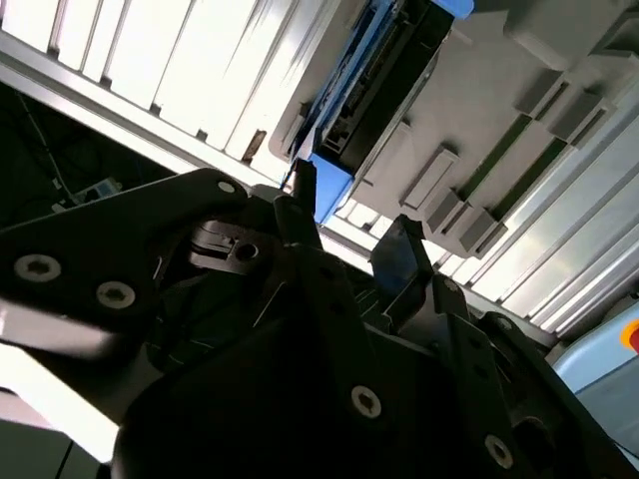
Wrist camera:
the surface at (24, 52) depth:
11.3 inches
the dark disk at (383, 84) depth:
5.9 inches
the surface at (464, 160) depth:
12.4 inches
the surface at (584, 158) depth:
12.6 inches
